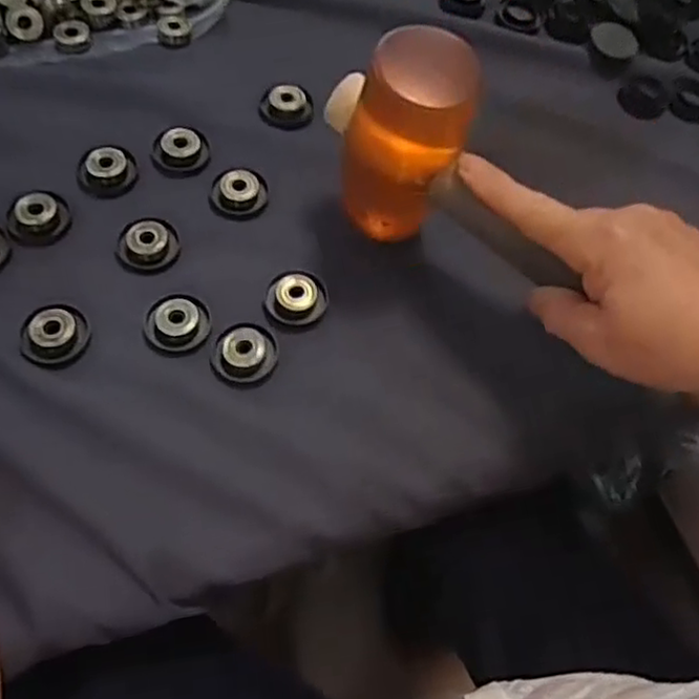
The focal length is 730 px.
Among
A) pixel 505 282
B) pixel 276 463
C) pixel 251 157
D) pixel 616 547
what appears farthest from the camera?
pixel 616 547

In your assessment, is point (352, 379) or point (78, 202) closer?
point (352, 379)

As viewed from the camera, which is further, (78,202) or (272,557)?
(78,202)

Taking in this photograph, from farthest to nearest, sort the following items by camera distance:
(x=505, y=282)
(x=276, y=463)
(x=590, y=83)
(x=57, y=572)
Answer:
(x=590, y=83) → (x=505, y=282) → (x=276, y=463) → (x=57, y=572)

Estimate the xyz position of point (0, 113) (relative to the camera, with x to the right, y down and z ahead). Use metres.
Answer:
(-0.210, -0.142, 0.441)

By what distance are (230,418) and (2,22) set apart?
305 mm

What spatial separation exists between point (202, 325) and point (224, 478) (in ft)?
0.274

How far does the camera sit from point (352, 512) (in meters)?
0.344

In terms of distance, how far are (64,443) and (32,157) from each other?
7.25 inches

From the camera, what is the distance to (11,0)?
1.517 ft

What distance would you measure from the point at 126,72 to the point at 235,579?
325 millimetres

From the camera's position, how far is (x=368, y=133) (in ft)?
1.126

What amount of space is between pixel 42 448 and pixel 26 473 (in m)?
0.013

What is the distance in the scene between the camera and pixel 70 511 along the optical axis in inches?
12.86

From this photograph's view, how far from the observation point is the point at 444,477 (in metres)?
0.361

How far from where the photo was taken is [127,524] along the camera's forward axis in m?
0.327

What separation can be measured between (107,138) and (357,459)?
0.248 meters

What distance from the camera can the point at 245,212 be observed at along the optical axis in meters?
0.421

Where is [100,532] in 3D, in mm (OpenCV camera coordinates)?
(-110, 81, 324)

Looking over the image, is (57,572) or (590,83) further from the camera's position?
(590,83)

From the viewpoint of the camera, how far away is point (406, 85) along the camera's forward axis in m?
0.327

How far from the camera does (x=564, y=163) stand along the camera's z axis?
0.455 metres

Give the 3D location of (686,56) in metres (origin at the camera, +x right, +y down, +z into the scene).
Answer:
(0.243, -0.211, 0.514)
